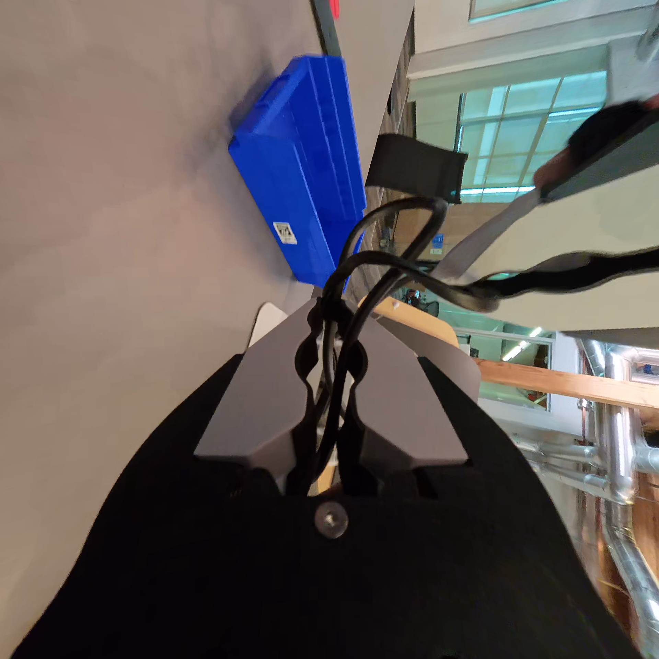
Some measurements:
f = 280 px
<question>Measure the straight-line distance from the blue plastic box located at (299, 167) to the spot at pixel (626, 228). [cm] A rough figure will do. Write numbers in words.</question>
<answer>thirty-one centimetres</answer>
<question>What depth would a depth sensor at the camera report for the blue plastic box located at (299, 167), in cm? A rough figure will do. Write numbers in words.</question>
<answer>thirty-three centimetres</answer>
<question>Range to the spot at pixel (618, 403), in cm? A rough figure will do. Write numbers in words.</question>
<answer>two hundred twenty-five centimetres</answer>
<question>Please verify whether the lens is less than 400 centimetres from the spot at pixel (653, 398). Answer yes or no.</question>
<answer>yes</answer>
